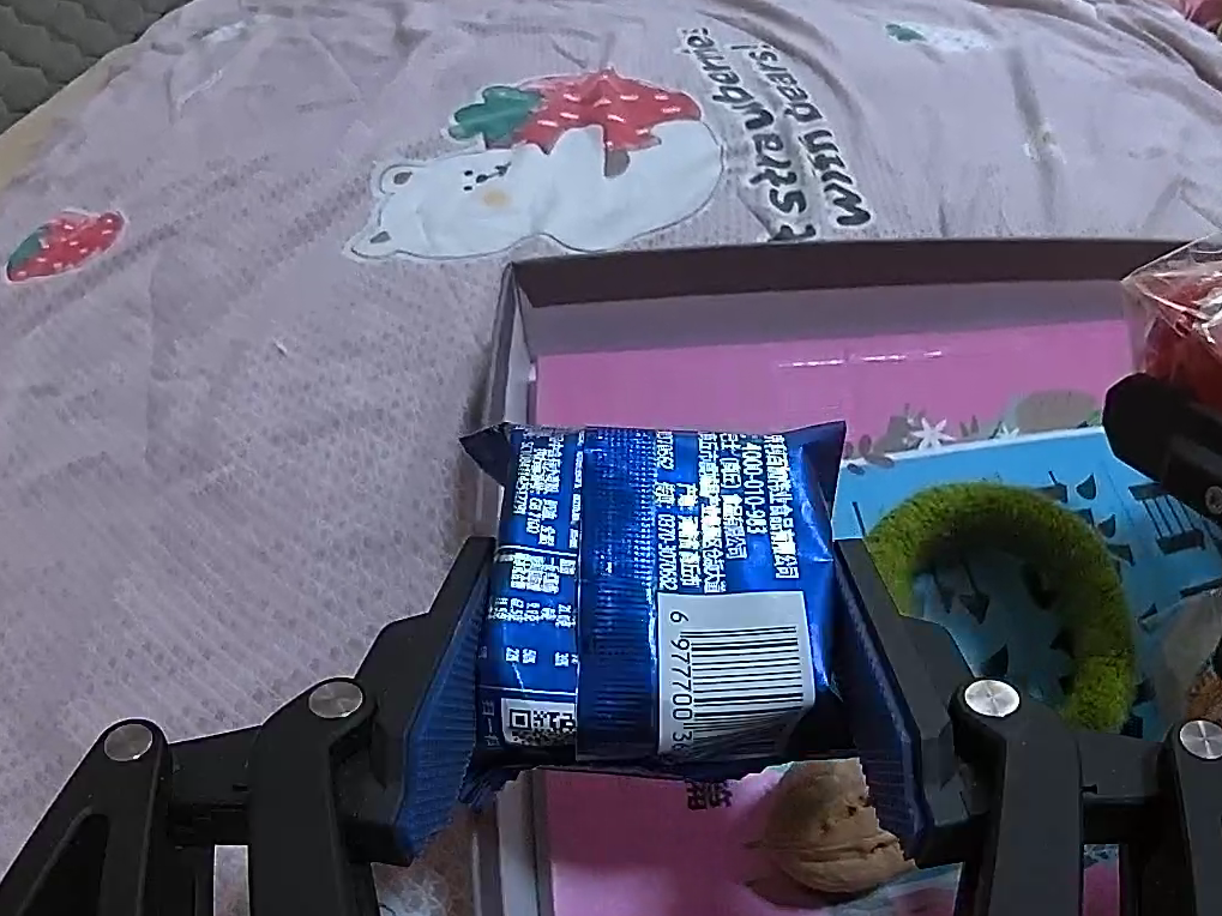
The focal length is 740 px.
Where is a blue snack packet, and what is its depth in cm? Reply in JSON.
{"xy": [660, 578], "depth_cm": 10.5}
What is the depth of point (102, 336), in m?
0.225
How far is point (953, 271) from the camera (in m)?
0.235
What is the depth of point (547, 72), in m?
0.376
